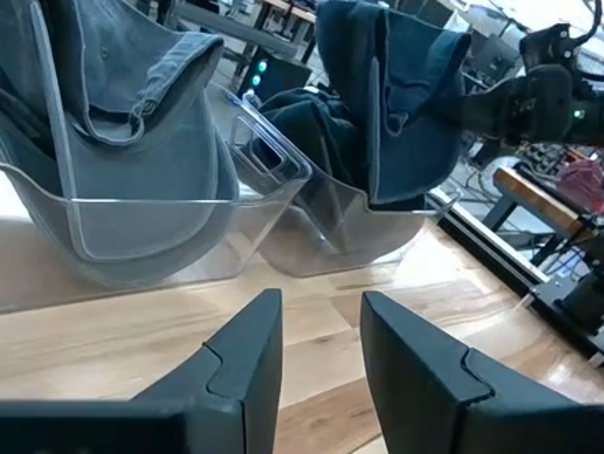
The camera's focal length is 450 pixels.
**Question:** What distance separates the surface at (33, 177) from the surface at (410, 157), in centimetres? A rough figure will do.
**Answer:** 32 centimeters

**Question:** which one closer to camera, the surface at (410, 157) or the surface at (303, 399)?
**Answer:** The surface at (303, 399)

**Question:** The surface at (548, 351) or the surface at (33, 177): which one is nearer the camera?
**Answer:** The surface at (33, 177)

